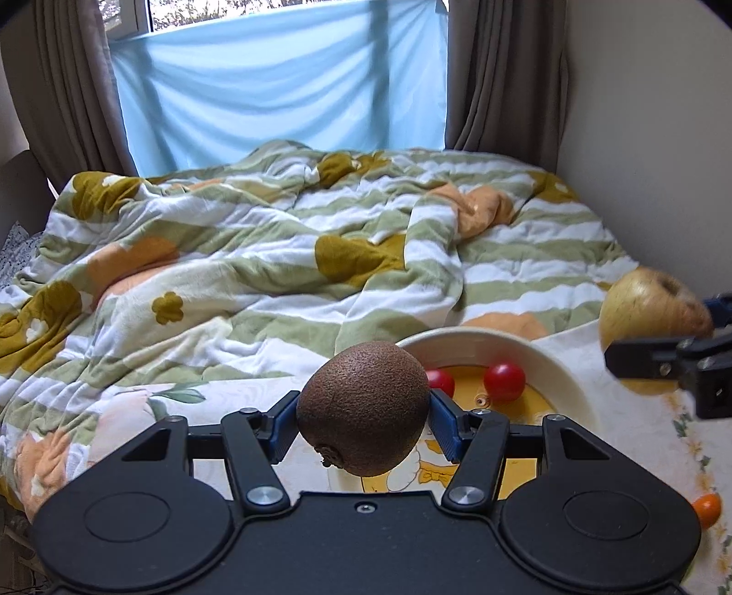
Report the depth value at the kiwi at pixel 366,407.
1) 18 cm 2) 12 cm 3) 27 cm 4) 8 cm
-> 2)
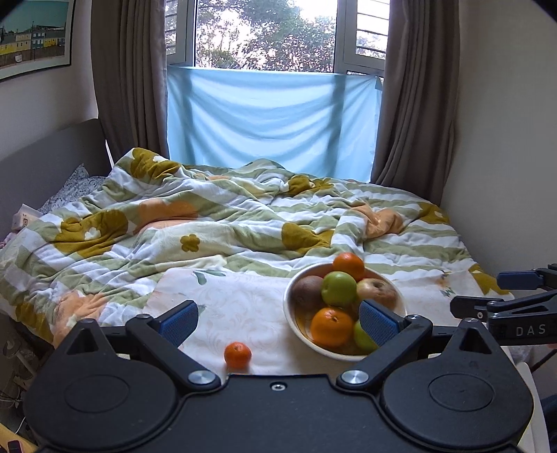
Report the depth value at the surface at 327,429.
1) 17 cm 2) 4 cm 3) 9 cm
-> 2)
